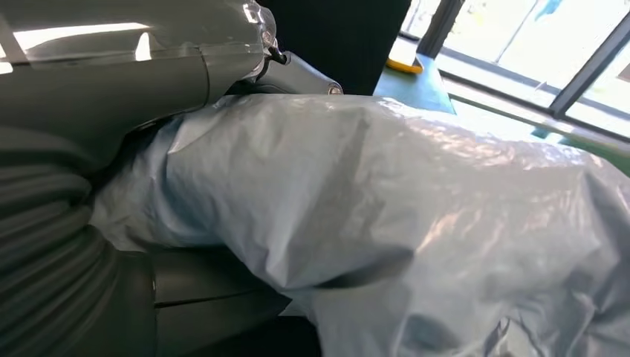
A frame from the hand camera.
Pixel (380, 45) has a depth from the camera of 11.0 in.
